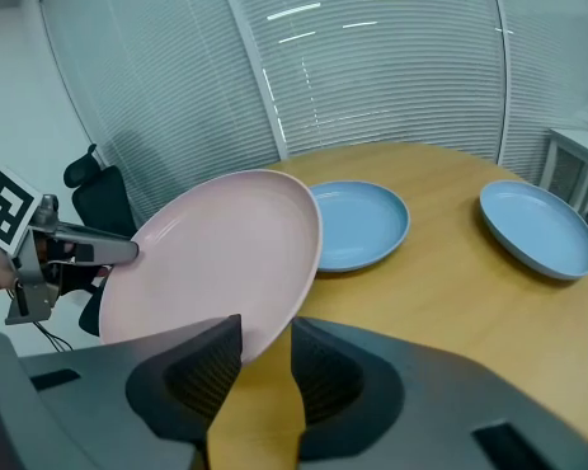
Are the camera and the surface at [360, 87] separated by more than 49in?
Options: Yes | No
No
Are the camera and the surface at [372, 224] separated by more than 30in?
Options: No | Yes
No
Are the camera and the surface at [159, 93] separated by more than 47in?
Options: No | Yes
No
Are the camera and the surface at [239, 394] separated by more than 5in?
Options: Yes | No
Yes
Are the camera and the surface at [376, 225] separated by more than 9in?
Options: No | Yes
Yes
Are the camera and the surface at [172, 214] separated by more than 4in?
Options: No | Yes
Yes
